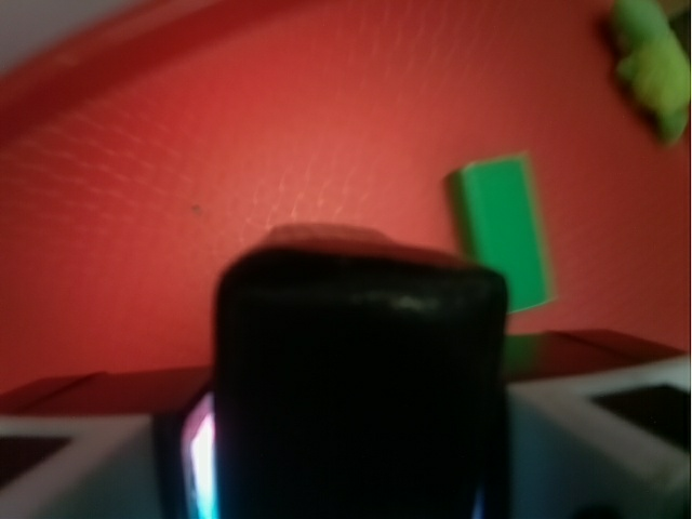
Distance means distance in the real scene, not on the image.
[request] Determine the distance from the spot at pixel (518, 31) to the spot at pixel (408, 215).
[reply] about 10.1 cm
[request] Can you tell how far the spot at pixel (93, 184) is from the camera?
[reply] about 13.8 cm
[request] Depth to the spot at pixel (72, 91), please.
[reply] about 13.4 cm
